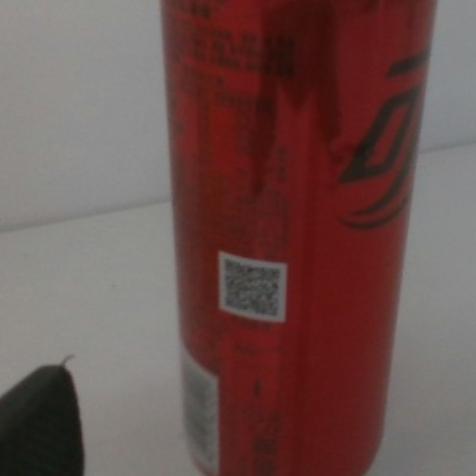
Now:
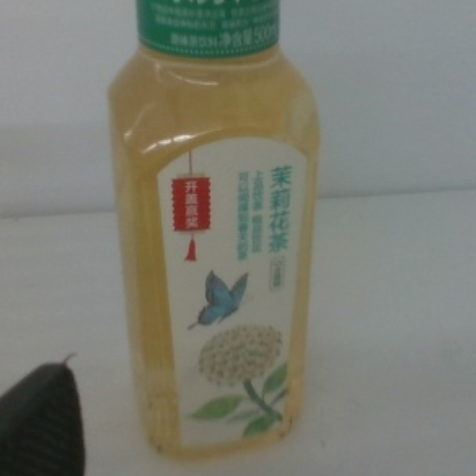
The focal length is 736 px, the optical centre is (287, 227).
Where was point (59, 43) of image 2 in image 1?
out of view
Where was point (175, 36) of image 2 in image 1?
out of view
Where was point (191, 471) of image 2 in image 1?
out of view
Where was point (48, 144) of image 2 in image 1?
out of view
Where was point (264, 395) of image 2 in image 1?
out of view
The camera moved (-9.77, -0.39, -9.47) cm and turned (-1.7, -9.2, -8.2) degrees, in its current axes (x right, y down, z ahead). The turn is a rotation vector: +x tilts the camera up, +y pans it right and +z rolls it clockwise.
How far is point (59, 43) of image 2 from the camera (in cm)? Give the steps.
Same point in image 1: out of view, so can't triangulate
Depth ≈ 37.1 cm
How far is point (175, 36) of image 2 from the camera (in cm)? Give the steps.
Same point in image 1: out of view, so can't triangulate
Depth ≈ 19.8 cm
